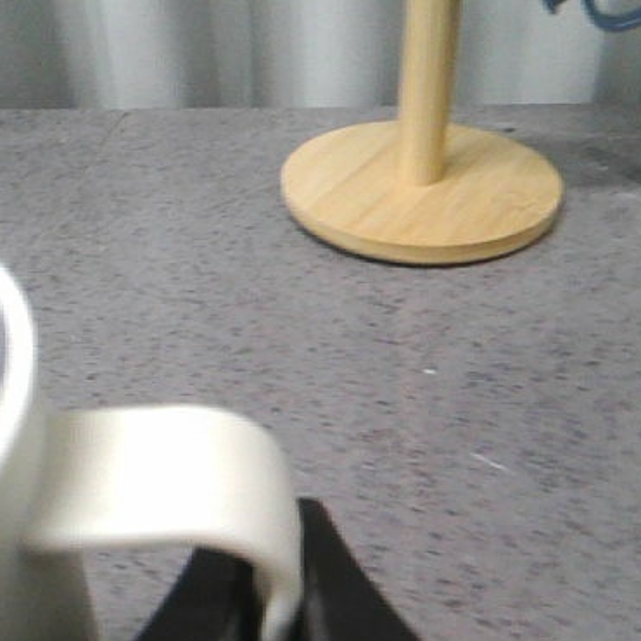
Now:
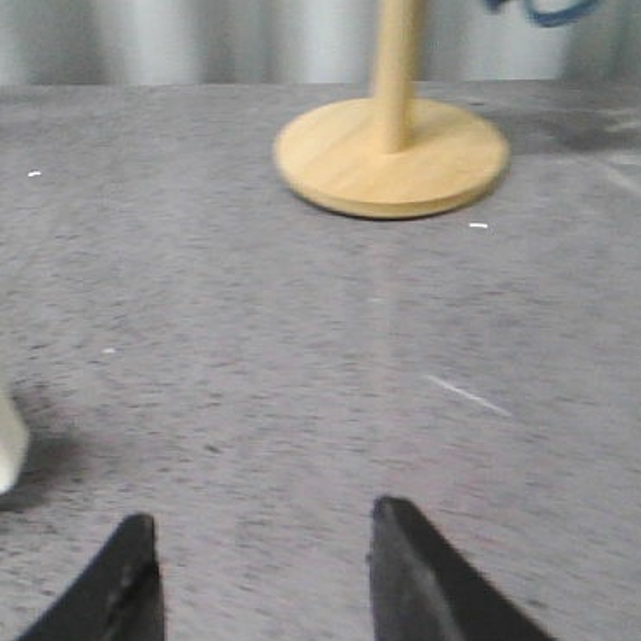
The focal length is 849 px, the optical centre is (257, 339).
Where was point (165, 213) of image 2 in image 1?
[148, 258]
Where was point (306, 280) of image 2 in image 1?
[336, 344]
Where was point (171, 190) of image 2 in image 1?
[155, 231]
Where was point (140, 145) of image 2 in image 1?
[115, 177]
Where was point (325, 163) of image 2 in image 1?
[345, 197]
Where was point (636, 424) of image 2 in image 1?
out of view
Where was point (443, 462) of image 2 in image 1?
[567, 614]
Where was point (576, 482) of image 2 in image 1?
out of view
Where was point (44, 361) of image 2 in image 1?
out of view
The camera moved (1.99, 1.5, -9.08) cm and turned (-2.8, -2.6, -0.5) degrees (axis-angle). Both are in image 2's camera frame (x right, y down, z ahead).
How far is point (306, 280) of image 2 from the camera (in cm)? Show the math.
In image 1: (336, 344)
Lens distortion: small
Corrected for the turn = (336, 344) rotated by (2.8, 2.6, 0.5) degrees = (375, 303)
Parallax in x = 375 − 306 = 69 px
Pixels from centre = 375 − 257 = 118 px
Depth = (focal length × move right − pixels from centre × move ahead) ÷ parallax = (849 × 1.99 − 118 × (-9.08)) ÷ 69 = (1689.51 − (-1071.44)) ÷ 69 = 2760.95 ÷ 69 = 40.0 cm
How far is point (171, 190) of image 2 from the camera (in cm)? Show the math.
In image 1: (155, 231)
Lens distortion: small
Corrected for the turn = (155, 231) rotated by (2.8, 2.6, 0.5) degrees = (194, 188)
Parallax in x = 194 − 171 = 23 px
Pixels from centre = 194 − 257 = -63 px
Depth = (focal length × move right − pixels from centre × move ahead) ÷ parallax = (849 × 1.99 − (-63) × (-9.08)) ÷ 23 = (1689.51 − 572.04) ÷ 23 = 1117.47 ÷ 23 = 48.6 cm
